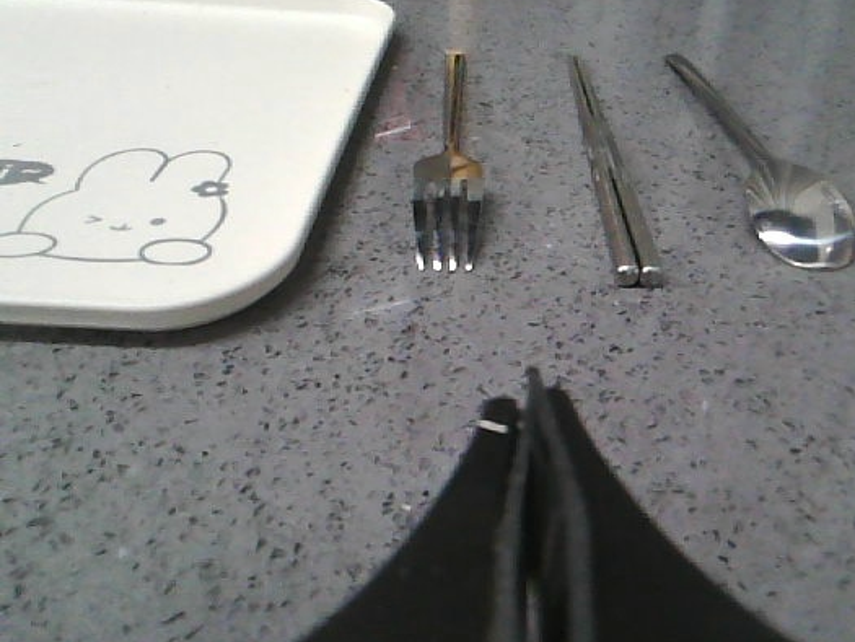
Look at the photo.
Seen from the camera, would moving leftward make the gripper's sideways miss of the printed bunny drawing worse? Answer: no
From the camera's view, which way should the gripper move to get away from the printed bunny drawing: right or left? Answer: right
